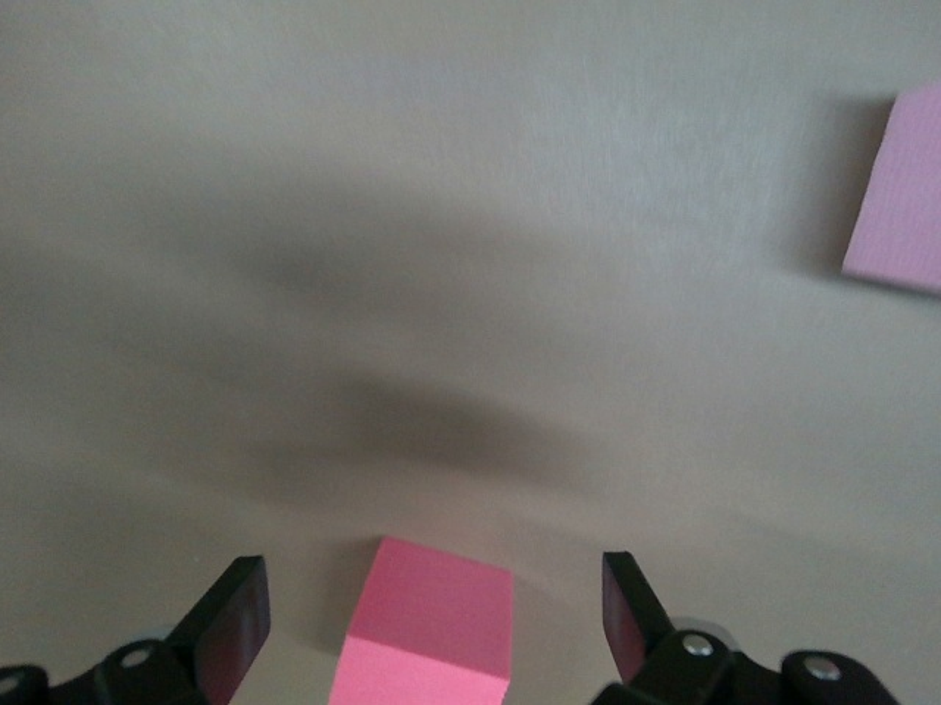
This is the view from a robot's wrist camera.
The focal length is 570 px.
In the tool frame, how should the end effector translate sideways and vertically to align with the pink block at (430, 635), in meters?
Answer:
0.004 to the left / 0.043 down
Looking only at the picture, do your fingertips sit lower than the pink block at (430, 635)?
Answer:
no
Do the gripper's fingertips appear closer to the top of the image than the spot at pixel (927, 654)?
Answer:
yes
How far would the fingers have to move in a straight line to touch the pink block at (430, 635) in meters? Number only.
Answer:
0.054
